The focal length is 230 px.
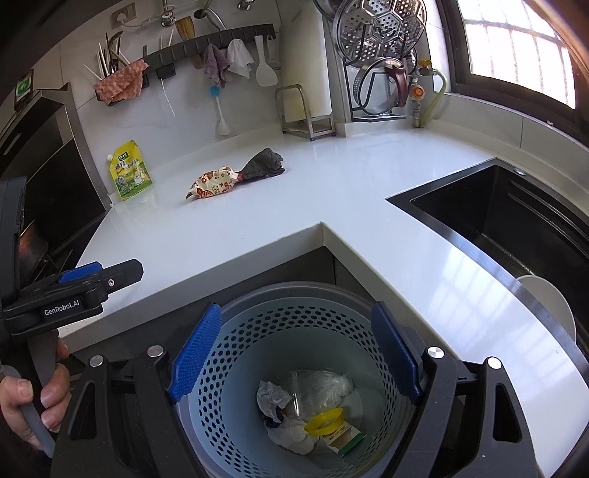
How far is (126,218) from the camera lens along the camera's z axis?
441 millimetres

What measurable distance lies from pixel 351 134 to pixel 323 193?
1.166 feet

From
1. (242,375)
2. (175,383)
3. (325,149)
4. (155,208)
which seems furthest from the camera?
(325,149)

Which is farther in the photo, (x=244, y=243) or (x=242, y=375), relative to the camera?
(x=242, y=375)

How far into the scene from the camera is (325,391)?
0.372 m

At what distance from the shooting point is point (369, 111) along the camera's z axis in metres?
0.515

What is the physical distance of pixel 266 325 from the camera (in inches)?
12.56

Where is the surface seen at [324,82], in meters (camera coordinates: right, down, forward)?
(0.067, -0.397, 0.422)

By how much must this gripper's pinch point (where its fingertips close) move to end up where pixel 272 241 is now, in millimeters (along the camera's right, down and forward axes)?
(-27, -47, 124)

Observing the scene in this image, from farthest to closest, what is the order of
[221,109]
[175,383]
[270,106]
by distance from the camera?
[270,106] > [221,109] > [175,383]

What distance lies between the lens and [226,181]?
14.85 inches

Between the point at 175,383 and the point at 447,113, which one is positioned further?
the point at 447,113

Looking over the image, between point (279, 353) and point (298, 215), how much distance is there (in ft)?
0.770

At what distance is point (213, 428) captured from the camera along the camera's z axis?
20.9 cm

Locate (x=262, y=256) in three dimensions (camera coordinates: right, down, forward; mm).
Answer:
(-38, 6, 258)

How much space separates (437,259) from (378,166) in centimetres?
24.7

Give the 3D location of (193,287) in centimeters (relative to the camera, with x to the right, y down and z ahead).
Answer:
(-11.9, 4.2, 24.1)

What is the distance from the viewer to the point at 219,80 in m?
0.484

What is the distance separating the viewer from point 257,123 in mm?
689

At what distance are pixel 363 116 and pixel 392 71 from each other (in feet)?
0.553

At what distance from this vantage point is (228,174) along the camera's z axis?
36.8cm

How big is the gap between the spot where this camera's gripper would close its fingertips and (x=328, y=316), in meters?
0.180

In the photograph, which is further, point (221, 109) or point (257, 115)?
point (257, 115)

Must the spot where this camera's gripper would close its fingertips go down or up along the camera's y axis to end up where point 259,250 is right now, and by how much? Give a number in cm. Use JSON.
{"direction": "up", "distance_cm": 3.7}

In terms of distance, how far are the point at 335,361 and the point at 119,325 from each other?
344 millimetres

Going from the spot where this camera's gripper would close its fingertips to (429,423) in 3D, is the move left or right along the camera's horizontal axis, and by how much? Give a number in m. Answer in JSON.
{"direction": "right", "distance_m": 0.036}

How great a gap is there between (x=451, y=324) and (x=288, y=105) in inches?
28.16
